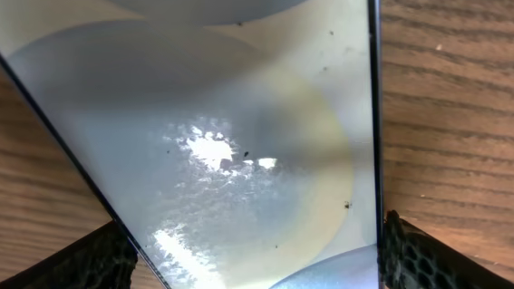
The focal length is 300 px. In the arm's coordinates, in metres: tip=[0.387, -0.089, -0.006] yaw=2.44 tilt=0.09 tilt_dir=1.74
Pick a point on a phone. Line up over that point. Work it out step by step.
Phone: pixel (191, 67)
Where the gripper would land: (258, 230)
Gap right in the picture ≈ -0.015 m
Gap up in the picture ≈ 0.054 m
Picture right, in the arm's axes = (cos(yaw), sin(yaw)) = (cos(2.44), sin(2.44)) = (-0.764, 0.645)
Picture up, in the arm's axes = (-sin(yaw), cos(yaw)) = (-0.645, -0.764)
Move = gap right × picture right + gap up × picture up = -0.015 × (-0.764, 0.645) + 0.054 × (-0.645, -0.764) = (-0.023, -0.051) m
New position = tip + move = (0.387, -0.089) + (-0.023, -0.051) = (0.364, -0.140) m
Length of the move = √((-0.023)² + (-0.051)²) = 0.056 m
Lined up before moving (within 0.02 m)? 0.056 ≥ 0.02, so no
